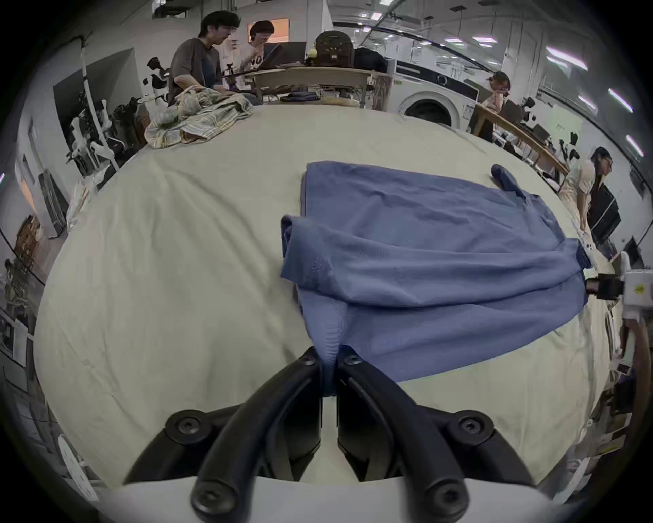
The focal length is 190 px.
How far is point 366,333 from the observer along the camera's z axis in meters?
0.14

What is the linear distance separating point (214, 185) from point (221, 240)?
0.13m

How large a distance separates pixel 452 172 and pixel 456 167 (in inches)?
1.76

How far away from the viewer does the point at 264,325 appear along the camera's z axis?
0.15 metres

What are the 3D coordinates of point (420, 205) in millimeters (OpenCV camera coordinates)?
(115, -70, 216)

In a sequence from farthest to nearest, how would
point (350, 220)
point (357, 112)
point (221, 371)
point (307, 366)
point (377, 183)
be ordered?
point (357, 112) → point (377, 183) → point (350, 220) → point (221, 371) → point (307, 366)

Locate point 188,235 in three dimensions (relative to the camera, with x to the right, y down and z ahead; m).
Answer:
(-0.172, -0.033, 0.201)

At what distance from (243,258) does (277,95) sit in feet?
6.11

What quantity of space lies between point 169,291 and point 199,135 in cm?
41.8

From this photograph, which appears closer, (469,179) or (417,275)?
(417,275)

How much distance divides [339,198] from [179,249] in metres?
0.20

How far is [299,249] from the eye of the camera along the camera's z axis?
14.2 centimetres

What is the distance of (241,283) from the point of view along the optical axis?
0.17 meters

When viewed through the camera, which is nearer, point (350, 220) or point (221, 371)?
point (221, 371)

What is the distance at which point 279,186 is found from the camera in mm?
257

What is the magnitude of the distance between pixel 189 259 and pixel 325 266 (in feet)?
0.52

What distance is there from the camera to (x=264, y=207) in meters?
0.23

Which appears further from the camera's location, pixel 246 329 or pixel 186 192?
pixel 186 192

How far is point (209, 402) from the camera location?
0.11 m

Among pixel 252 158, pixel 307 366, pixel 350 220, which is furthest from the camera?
pixel 252 158

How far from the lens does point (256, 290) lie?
17.2cm

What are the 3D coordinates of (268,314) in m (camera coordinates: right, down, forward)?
(-0.051, 0.046, 0.160)

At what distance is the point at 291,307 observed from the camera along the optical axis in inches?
6.52
